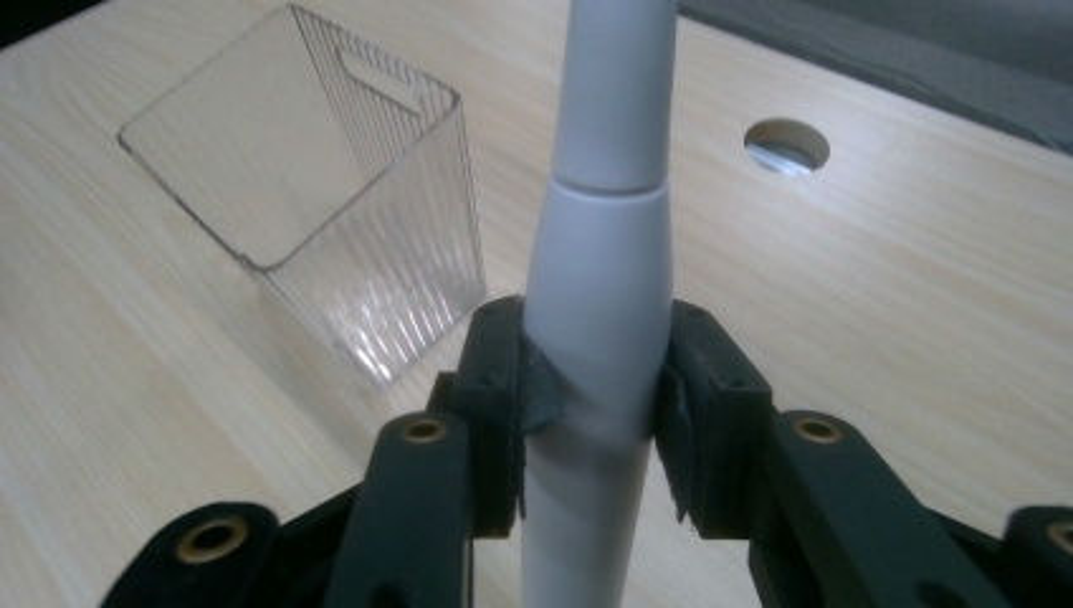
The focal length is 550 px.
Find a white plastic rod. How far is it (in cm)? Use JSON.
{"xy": [598, 297], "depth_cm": 8.1}
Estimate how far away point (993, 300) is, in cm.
27.0
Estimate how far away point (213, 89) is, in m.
0.227
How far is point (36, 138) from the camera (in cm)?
38.1
